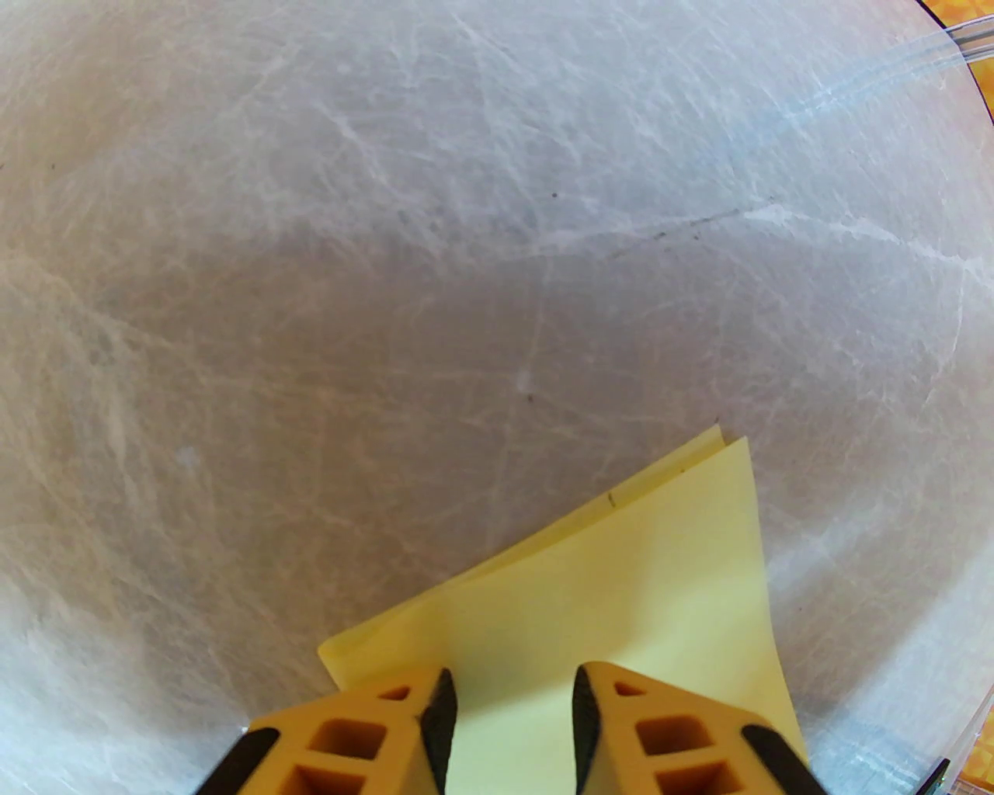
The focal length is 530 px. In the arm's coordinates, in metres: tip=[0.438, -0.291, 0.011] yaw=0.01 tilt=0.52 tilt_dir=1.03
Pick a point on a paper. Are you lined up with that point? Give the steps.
Paper: pixel (650, 581)
Where the gripper would land: (466, 656)
Gap right in the picture ≈ 0.041 m
Gap up in the picture ≈ 0.011 m
Picture right, in the arm's axes = (cos(yaw), sin(yaw)) = (cos(0.01), sin(0.01)) = (1.000, 0.010)
Picture up, in the arm's axes = (-sin(yaw), cos(yaw)) = (-0.010, 1.000)
Move = gap right × picture right + gap up × picture up = 0.041 × (1.000, 0.010) + 0.011 × (-0.010, 1.000) = (0.041, 0.011) m
Goal = tip + move = (0.438, -0.291) + (0.041, 0.011) = (0.479, -0.280) m
Length of the move = √(0.041² + 0.011²) = 0.042 m
Lined up (within 0.02 m)? 0.042 ≥ 0.02, so no
